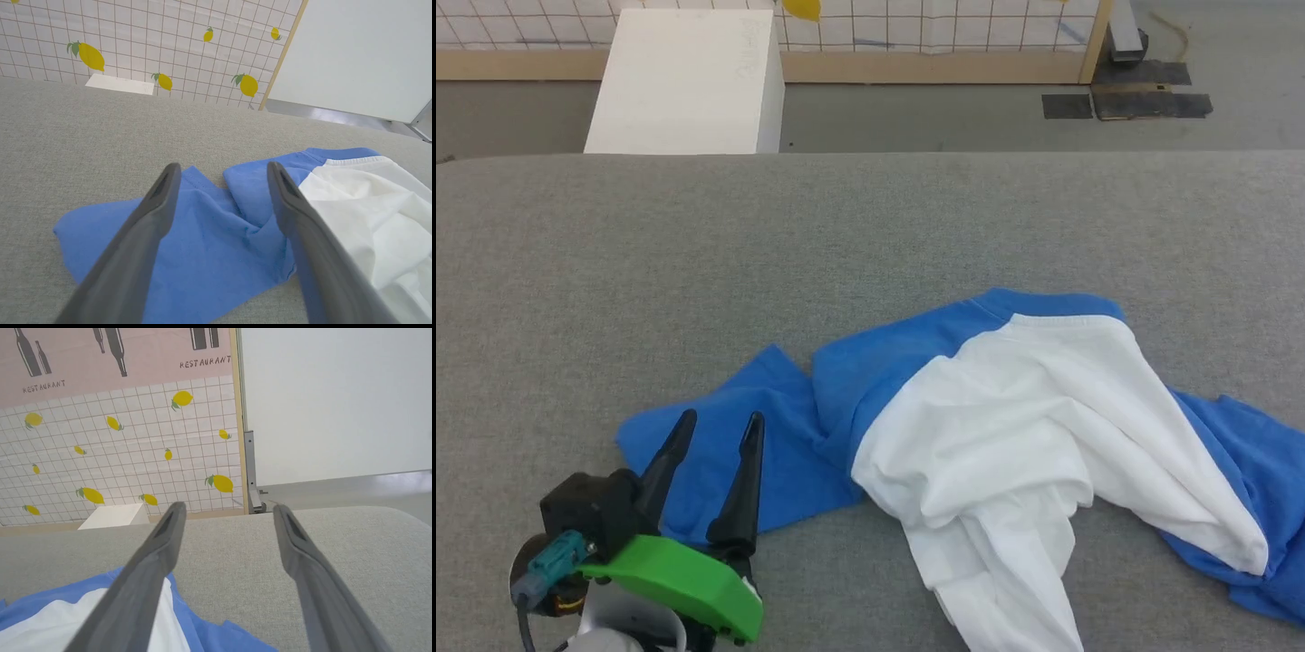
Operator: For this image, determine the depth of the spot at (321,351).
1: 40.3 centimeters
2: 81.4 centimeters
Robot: 2: 81.4 centimeters
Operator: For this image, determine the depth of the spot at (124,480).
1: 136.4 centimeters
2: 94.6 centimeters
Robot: 2: 94.6 centimeters
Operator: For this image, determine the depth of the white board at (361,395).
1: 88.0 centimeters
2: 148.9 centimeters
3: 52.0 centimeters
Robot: 1: 88.0 centimeters
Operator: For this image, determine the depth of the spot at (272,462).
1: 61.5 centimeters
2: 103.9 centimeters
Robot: 2: 103.9 centimeters
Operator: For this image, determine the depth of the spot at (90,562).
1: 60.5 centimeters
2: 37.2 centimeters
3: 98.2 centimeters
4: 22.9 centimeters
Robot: 2: 37.2 centimeters
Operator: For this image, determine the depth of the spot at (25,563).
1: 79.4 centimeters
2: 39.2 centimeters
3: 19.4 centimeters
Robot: 2: 39.2 centimeters
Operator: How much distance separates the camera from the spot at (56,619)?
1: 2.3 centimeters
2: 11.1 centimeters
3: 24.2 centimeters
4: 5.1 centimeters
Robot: 3: 24.2 centimeters
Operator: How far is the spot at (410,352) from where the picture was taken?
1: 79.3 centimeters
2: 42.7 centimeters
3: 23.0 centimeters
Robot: 1: 79.3 centimeters
